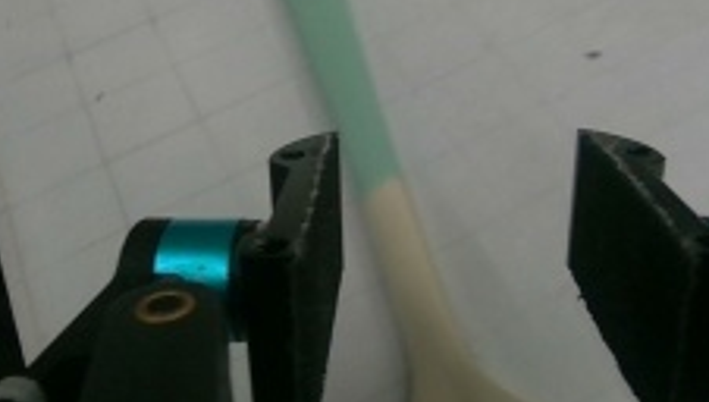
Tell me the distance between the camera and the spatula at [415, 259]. 14cm
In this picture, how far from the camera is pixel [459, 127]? 15cm
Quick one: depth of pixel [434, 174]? 15cm
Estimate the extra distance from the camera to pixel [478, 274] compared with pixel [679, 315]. 7cm
